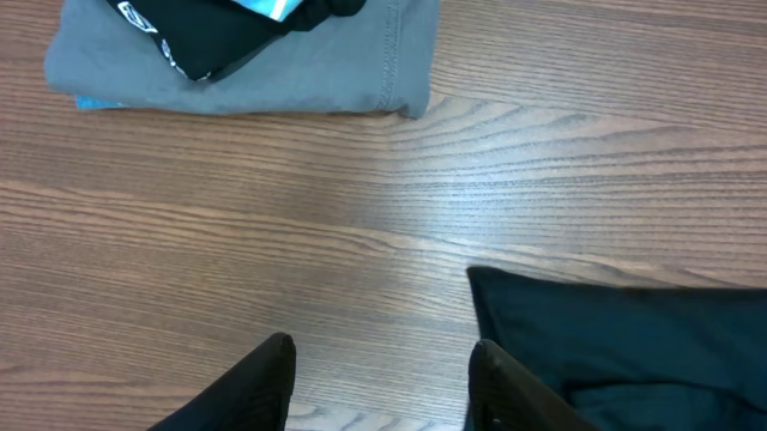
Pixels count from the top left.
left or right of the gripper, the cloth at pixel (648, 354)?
right
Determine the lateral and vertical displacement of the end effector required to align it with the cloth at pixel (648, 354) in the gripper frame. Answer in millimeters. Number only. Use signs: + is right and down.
222, 174
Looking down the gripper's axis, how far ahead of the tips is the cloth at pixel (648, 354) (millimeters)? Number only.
169
